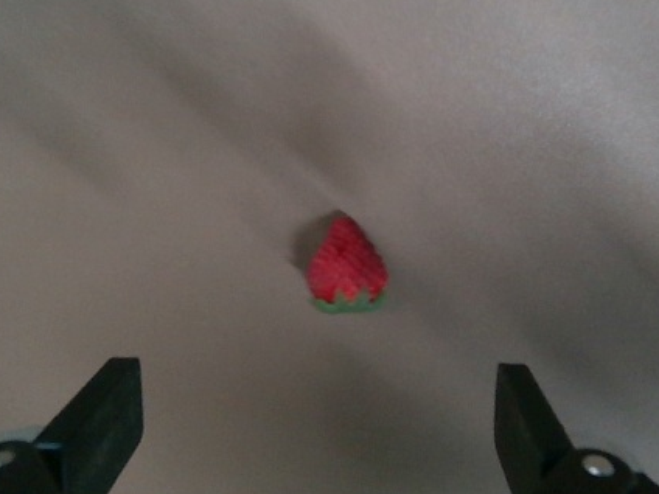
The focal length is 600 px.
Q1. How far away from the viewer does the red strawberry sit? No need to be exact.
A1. The depth is 0.23 m.

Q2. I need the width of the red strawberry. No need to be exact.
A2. I'd estimate 0.03 m.

